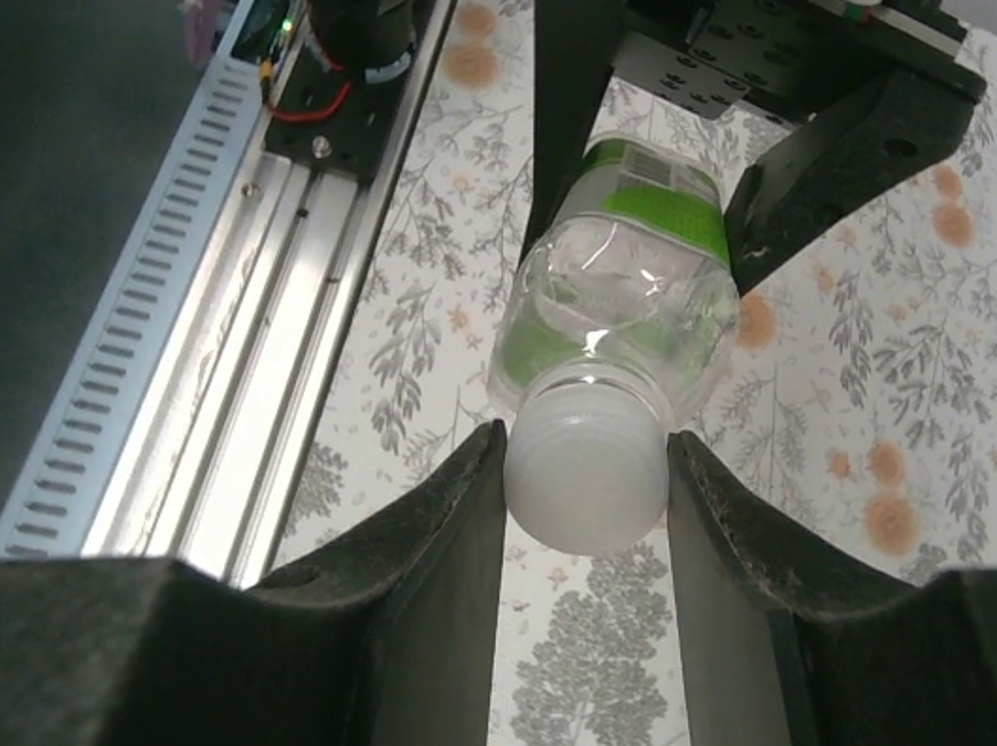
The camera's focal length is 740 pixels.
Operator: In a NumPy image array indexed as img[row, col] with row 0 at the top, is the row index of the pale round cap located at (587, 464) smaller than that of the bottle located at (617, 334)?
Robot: no
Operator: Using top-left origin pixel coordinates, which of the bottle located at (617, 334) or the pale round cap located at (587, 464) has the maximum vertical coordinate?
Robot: the pale round cap
